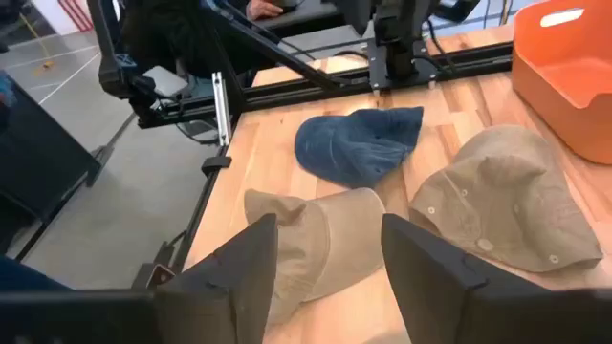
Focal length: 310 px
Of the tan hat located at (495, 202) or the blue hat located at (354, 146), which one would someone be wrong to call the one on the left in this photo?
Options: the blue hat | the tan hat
the tan hat
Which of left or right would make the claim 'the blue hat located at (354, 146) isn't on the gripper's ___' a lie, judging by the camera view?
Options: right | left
right
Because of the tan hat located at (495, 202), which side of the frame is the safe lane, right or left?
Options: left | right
left
